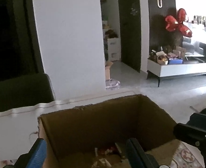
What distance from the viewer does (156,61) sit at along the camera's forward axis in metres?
2.220

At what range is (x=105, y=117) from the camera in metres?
0.303

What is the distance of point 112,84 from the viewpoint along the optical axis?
1.810m

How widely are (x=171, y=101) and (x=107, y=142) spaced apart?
1852 mm

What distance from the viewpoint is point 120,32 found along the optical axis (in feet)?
10.911

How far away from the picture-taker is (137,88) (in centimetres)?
227.3

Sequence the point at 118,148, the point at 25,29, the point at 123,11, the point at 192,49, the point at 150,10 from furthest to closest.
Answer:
1. the point at 123,11
2. the point at 192,49
3. the point at 150,10
4. the point at 25,29
5. the point at 118,148

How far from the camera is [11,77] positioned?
1.309 metres

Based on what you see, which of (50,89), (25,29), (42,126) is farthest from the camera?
(25,29)

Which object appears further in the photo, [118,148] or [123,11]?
[123,11]

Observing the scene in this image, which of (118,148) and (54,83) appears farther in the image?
(54,83)

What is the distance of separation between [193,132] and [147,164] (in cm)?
7.6

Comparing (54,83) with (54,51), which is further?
(54,83)

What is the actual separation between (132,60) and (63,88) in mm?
2064

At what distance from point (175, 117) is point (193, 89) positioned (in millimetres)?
1036

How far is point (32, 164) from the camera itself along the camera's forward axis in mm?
73

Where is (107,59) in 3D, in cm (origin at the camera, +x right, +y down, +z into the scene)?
(13.0, -63.0, 360.6)

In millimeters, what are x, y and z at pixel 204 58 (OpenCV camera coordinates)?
(2311, -649, 2652)

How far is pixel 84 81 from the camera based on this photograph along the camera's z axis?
56.52 inches

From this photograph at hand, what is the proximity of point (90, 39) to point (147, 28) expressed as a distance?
4.792 feet

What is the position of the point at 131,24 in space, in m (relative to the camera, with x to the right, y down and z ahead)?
(0.612, -1.258, 2.841)

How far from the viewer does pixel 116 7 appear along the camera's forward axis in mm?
3249

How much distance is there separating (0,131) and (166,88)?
2355 millimetres
